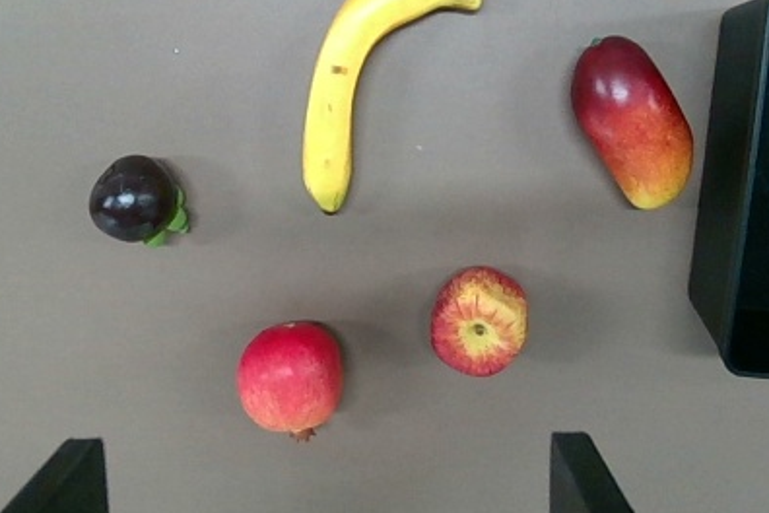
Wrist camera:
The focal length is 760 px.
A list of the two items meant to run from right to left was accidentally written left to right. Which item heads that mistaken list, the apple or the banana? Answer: the banana
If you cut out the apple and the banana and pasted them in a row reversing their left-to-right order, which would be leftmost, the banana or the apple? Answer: the apple
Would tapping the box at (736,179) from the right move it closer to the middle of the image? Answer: yes
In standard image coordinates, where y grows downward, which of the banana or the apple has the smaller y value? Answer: the banana
